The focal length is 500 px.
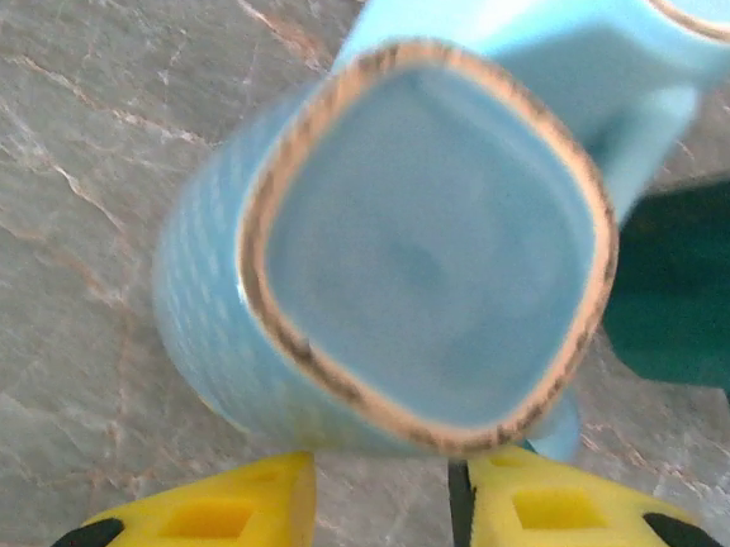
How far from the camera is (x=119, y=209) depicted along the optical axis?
0.148 meters

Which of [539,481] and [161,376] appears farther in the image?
[161,376]

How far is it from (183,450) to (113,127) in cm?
9.8

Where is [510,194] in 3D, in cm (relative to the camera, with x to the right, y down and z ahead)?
(2.0, -1.1, 6.9)

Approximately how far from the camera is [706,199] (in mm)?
164

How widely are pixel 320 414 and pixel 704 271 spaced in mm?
149

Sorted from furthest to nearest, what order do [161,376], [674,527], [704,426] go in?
[704,426]
[161,376]
[674,527]

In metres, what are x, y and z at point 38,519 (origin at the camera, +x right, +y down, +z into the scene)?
(-0.088, 0.067, 0.134)

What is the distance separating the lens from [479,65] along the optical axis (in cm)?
6.4

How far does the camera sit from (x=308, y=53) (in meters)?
0.171

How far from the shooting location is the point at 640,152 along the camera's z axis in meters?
0.101

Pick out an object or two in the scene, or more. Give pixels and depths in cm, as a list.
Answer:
- dark green mug [696,291]: 15.8 cm

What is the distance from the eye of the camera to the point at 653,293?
0.172 m

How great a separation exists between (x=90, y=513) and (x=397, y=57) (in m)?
0.145

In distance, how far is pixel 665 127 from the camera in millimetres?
97

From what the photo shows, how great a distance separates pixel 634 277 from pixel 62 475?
19.4 cm

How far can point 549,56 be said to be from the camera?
93 millimetres

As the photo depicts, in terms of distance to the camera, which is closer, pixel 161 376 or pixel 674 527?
pixel 674 527
